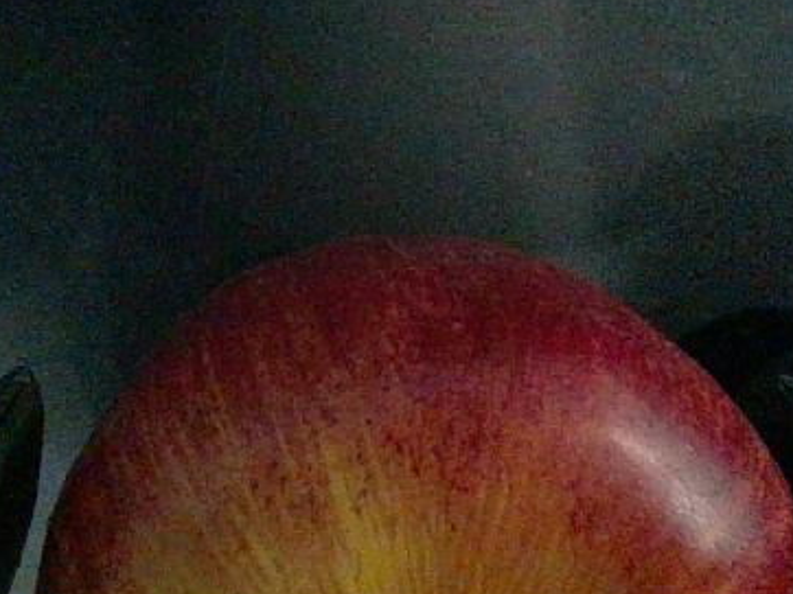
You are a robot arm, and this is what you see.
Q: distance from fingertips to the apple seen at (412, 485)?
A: approx 1.2 in
